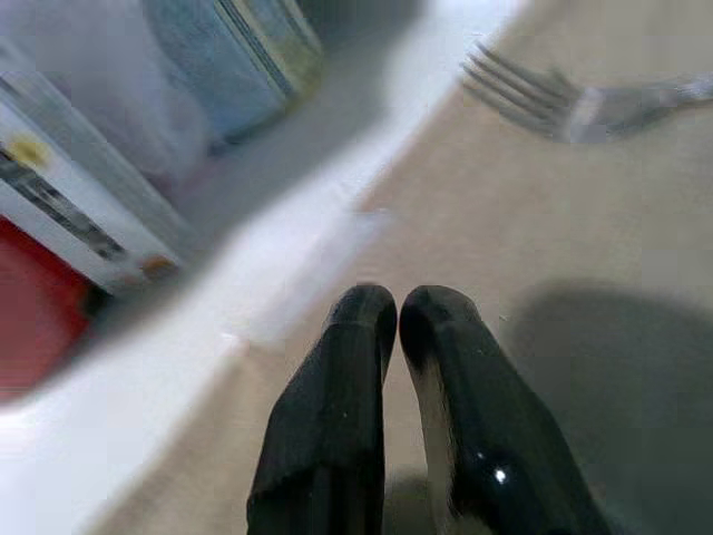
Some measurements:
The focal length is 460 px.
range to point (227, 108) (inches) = 10.7
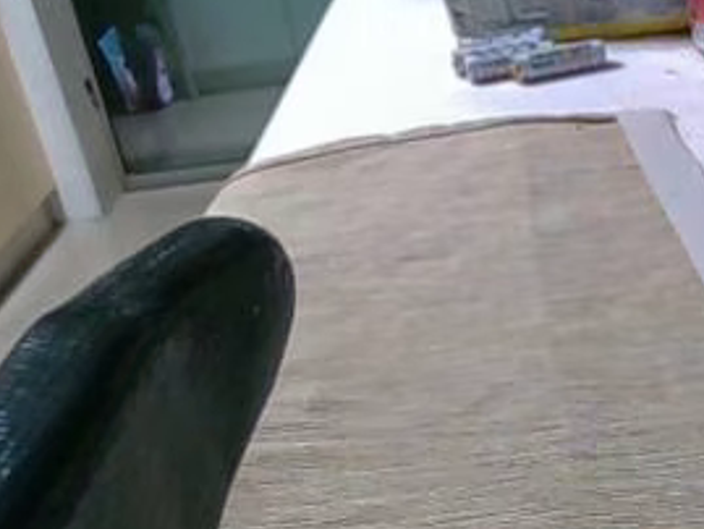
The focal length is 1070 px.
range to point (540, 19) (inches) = 21.4
